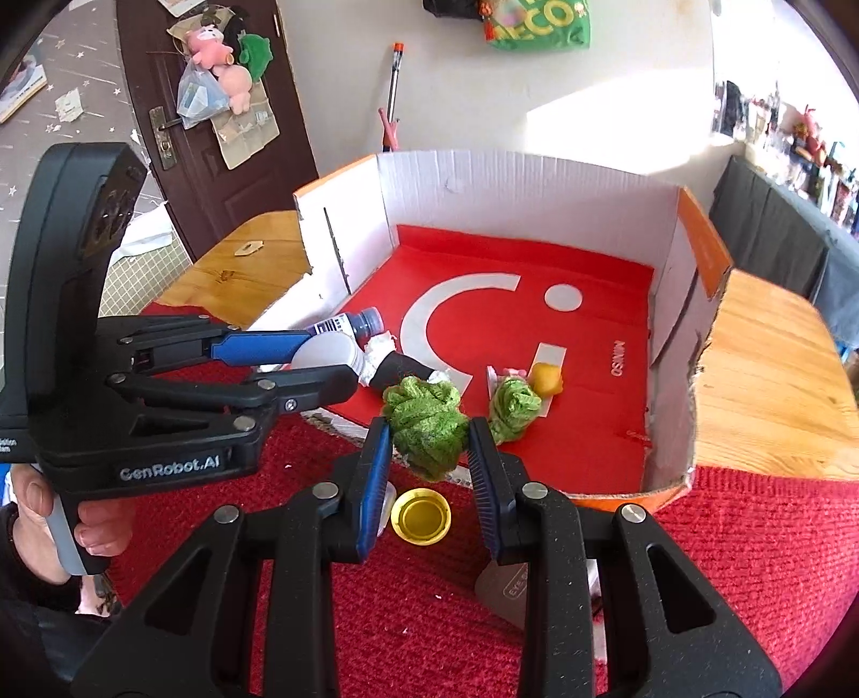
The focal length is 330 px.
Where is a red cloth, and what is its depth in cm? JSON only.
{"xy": [398, 606], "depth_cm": 12.8}
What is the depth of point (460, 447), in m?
0.108
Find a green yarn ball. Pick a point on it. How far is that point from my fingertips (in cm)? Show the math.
Where the fingertips would meet: pixel (430, 433), depth ≈ 12.9 cm
Green yarn ball: pixel (424, 417), depth ≈ 10.9 cm
Ahead = object depth − fingertip depth = 10.9 − 12.9 = -2.0 cm
Right of the fingertips ≈ -0.2 cm
Down from the fingertips ≈ -1.1 cm
Straight-line distance = √(ahead² + right² + down²) = √((-2.0)² + (-0.2)² + (-1.1)²) = 2.3 cm
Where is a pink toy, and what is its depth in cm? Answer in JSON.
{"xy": [240, 88], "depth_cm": 84.0}
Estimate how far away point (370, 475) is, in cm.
8.5
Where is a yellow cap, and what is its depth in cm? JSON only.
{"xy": [422, 512], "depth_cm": 16.1}
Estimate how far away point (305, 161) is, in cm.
145.1
